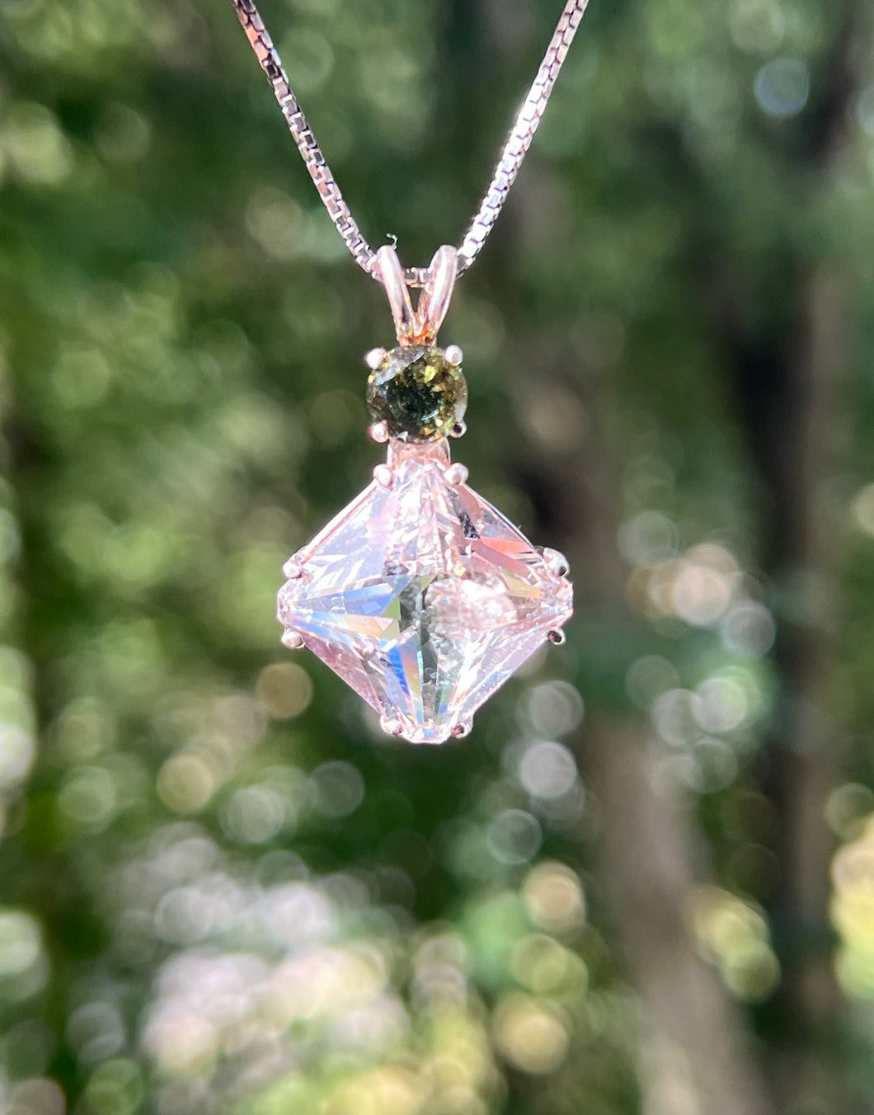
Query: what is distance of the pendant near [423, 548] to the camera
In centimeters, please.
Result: 6.6 cm
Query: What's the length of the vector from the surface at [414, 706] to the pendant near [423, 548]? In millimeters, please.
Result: 8 mm
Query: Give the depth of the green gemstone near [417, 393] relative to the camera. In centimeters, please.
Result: 6.8 cm
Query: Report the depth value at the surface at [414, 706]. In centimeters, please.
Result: 6.6 cm
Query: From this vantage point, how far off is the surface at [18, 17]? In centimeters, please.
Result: 9.1 cm
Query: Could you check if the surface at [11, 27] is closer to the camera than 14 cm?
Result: Yep
